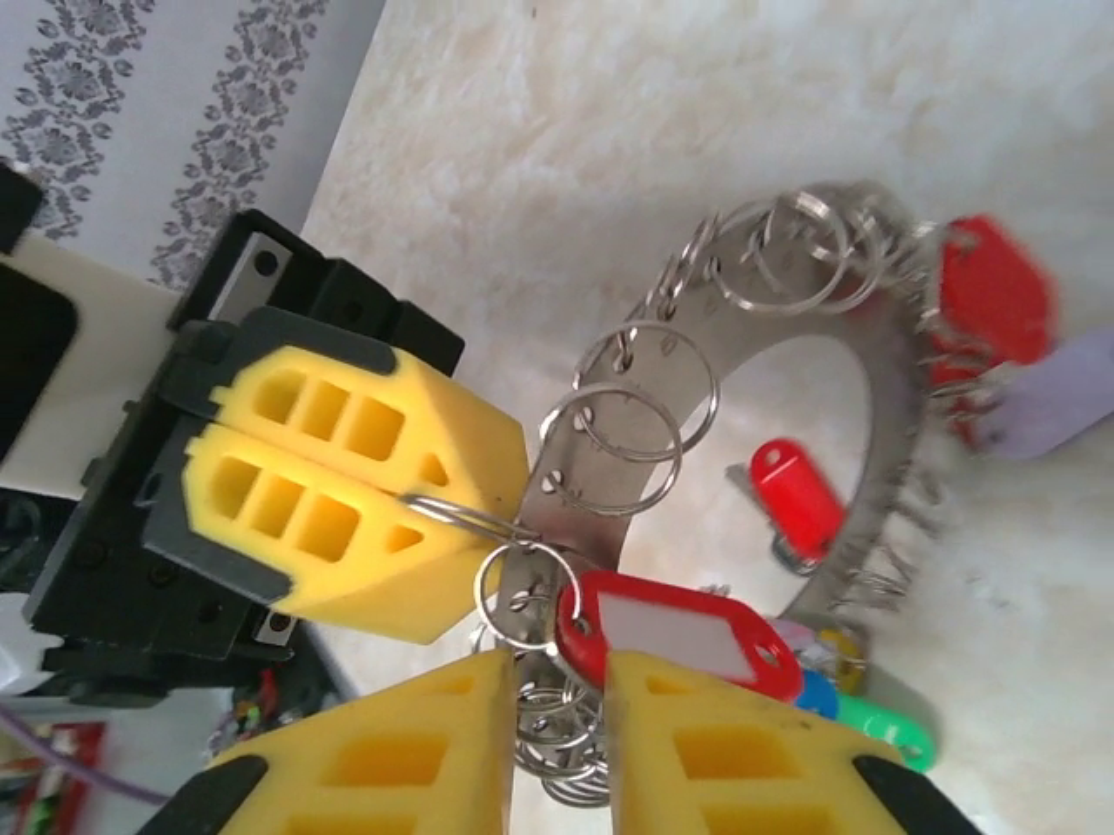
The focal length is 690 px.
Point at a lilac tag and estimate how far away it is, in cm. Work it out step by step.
Location: (1062, 395)
Endpoints: (1032, 365), (1076, 434)
Apparent span = sqrt((1076 - 1032)^2 + (434 - 365)^2) = 82 px
Real span ≈ 2.2 cm
Distance = focal length * real span / apparent span = 690 * 2.2 / 82 = 18.5 cm
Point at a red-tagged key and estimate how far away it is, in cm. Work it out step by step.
Location: (791, 468)
Endpoints: (762, 444), (830, 546)
Apparent span = sqrt((830 - 762)^2 + (546 - 444)^2) = 123 px
Real span ≈ 4.5 cm
Distance = focal length * real span / apparent span = 690 * 4.5 / 123 = 25.2 cm
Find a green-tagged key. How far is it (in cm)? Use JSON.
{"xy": [888, 721], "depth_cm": 19.2}
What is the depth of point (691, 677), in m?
0.080
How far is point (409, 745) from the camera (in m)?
0.071
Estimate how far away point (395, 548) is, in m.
0.114
